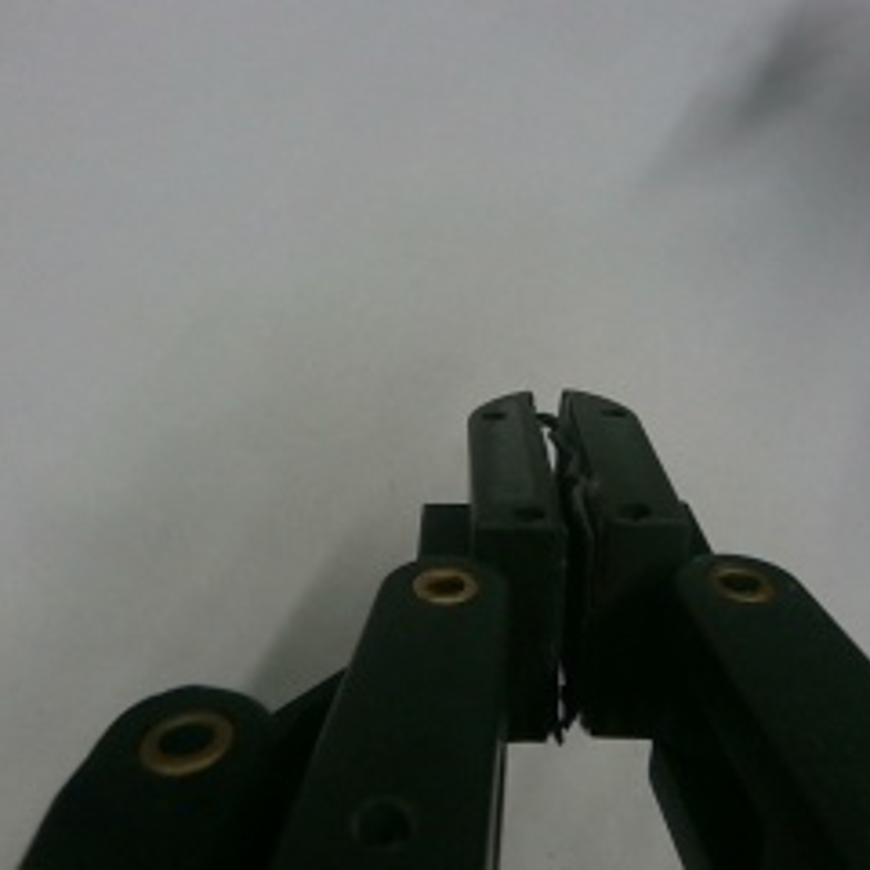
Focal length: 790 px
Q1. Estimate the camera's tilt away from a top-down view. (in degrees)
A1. 30°.

